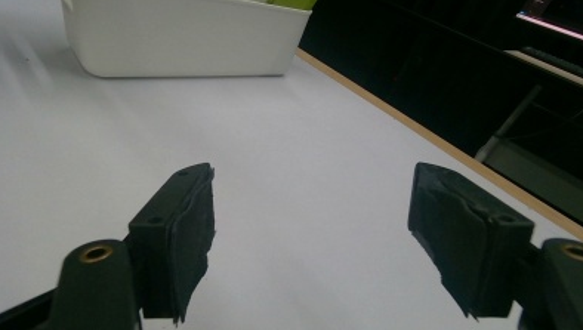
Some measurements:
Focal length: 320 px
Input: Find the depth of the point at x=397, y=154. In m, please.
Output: 0.386 metres
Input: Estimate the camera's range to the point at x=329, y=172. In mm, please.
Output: 308 millimetres
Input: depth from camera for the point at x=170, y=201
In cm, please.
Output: 7.4 centimetres
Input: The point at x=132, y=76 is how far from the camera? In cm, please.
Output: 32.8 centimetres
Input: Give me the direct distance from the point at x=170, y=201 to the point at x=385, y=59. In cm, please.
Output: 165.6 centimetres
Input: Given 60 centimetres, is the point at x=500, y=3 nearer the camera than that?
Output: nope
